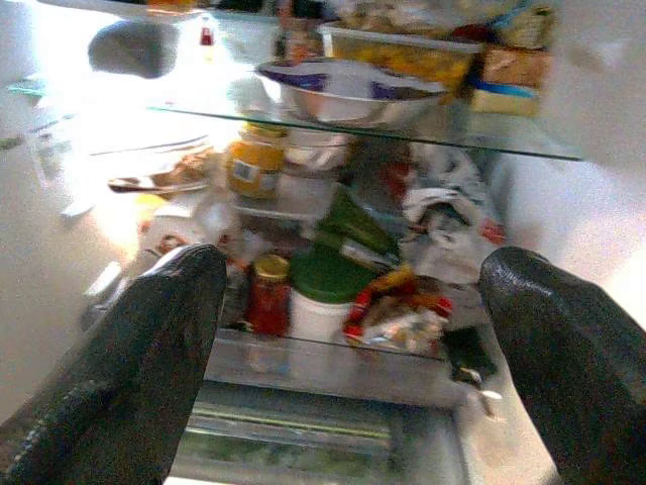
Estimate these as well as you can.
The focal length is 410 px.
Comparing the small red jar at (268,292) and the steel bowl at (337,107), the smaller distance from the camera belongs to the steel bowl.
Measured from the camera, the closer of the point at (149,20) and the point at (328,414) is the point at (149,20).
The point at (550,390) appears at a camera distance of 74 mm.
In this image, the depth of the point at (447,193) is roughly 410 mm.
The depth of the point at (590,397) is 64 mm.
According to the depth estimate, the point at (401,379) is 498 mm from the camera.
